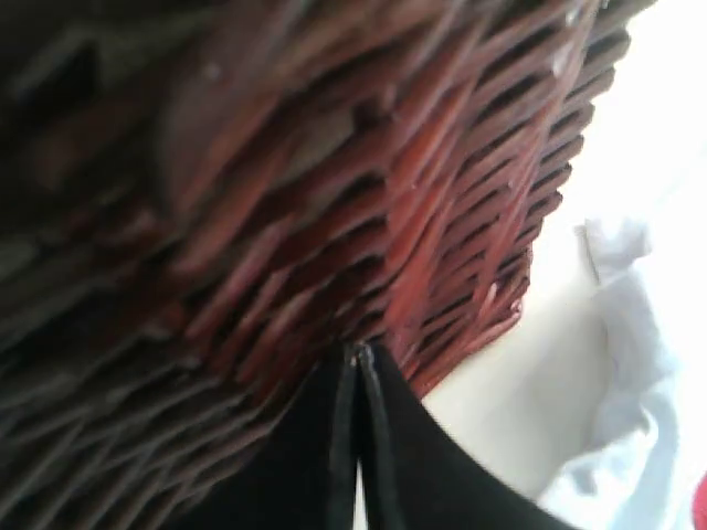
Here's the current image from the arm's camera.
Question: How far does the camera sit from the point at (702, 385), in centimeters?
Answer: 19.3 cm

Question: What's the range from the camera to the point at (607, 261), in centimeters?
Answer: 24.2 cm

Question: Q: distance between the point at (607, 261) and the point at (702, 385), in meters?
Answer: 0.065 m

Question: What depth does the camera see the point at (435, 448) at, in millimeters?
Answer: 76 mm

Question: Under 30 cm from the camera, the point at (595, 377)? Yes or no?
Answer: Yes

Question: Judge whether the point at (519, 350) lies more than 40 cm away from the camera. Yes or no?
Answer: No

